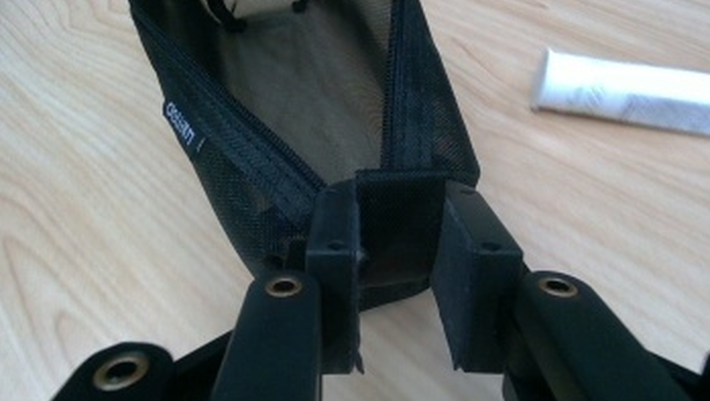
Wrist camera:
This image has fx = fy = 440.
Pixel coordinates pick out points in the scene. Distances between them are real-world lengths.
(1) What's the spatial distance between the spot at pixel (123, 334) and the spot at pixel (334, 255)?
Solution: About 123 millimetres.
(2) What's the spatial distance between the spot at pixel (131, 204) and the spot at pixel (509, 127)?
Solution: About 173 millimetres.
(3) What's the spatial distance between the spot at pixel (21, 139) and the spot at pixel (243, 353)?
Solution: About 227 millimetres.
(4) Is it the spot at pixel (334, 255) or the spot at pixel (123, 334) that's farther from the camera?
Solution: The spot at pixel (123, 334).
